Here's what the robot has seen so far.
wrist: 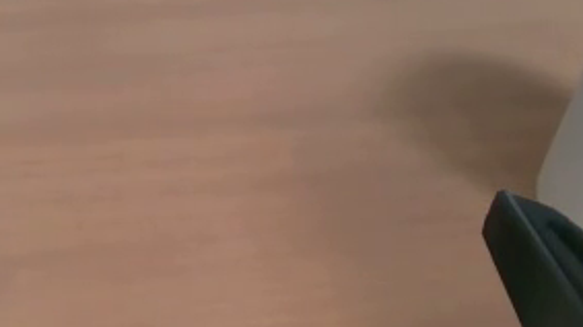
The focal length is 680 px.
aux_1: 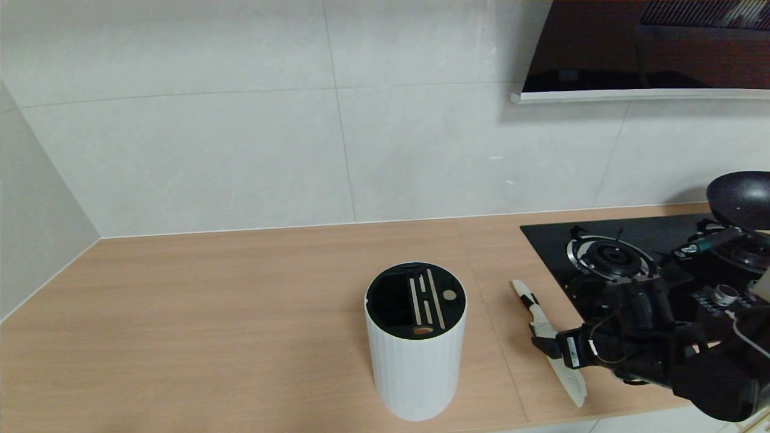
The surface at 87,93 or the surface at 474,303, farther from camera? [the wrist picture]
the surface at 87,93

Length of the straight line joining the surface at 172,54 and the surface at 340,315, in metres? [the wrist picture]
0.283 m

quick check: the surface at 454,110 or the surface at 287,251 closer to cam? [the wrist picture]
the surface at 287,251

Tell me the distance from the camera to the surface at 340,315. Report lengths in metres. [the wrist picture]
0.339 m

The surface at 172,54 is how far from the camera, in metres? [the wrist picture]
0.538 m

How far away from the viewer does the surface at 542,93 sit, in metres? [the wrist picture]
0.535 m

